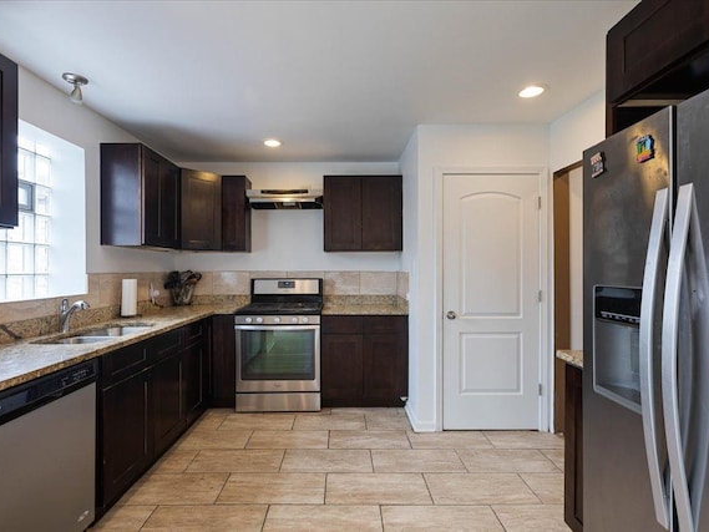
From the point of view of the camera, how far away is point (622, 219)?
1.34 meters

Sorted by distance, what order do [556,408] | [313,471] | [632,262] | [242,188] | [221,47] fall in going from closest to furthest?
[632,262]
[221,47]
[313,471]
[556,408]
[242,188]

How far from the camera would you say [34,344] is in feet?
6.93

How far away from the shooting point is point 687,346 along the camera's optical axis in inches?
40.6

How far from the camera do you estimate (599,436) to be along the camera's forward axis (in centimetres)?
147

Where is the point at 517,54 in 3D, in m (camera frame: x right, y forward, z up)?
(0.88, 2.18, 1.14)

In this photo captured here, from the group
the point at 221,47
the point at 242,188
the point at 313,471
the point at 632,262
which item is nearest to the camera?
the point at 632,262

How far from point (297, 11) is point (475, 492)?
2762 millimetres

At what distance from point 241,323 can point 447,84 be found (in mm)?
2658

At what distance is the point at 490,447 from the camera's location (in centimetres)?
301

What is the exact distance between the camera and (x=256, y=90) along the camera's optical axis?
2556mm

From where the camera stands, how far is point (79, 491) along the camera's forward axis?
6.11 feet

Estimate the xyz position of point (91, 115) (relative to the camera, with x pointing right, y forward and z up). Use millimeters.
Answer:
(-1952, 2898, 1118)

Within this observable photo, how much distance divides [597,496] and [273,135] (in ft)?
10.6

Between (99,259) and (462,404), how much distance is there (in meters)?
3.10

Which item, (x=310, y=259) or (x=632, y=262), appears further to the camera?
(x=310, y=259)

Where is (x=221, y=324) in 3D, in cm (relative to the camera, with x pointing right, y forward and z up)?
(-129, 380, -56)

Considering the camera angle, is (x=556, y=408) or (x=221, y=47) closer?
(x=221, y=47)

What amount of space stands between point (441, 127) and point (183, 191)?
2.41 m

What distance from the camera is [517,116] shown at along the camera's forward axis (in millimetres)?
3105

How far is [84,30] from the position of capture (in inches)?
73.7

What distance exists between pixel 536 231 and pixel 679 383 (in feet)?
7.97

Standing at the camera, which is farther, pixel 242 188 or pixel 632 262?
pixel 242 188
